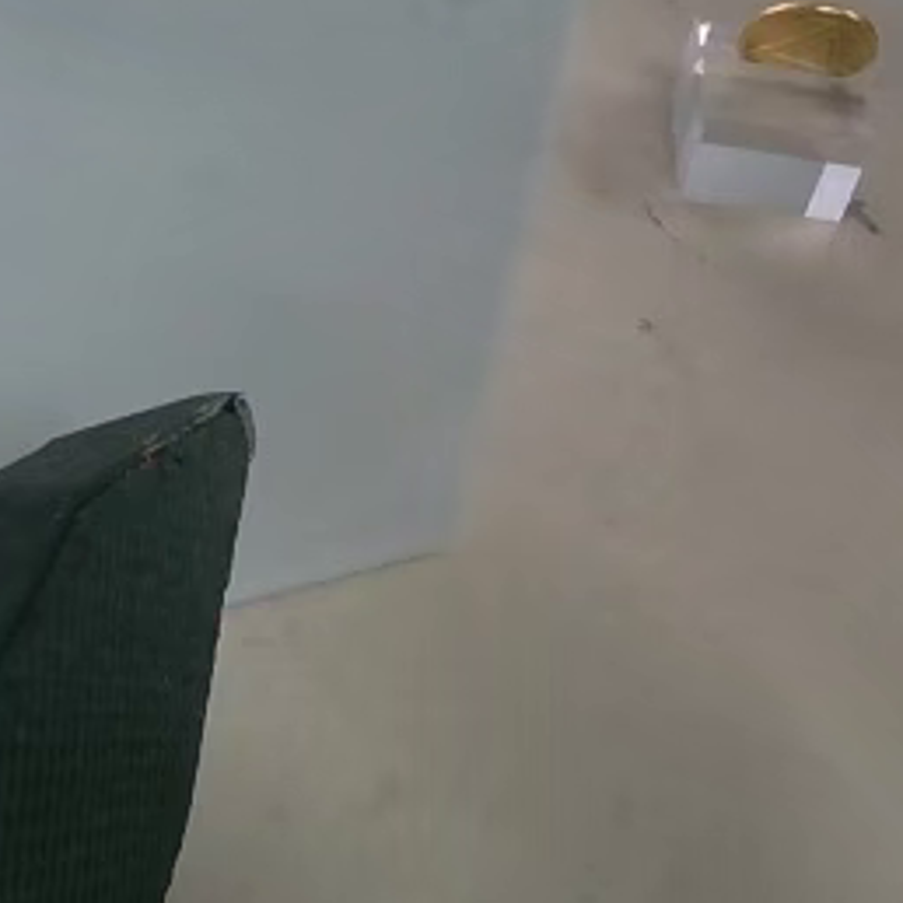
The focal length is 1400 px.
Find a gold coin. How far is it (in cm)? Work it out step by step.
Position in the image: (820, 40)
Opposite edges: (745, 25), (876, 48)
Apparent span = √((876 − 745)² + (48 − 25)²) = 133 px
Actual span ≈ 2.2 cm
Distance from the camera = focal length × actual span ÷ apparent span = 1400 × 2.2 ÷ 133 = 23.2 cm
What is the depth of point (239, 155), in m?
0.112
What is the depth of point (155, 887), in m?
0.082
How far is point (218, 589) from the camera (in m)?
0.097
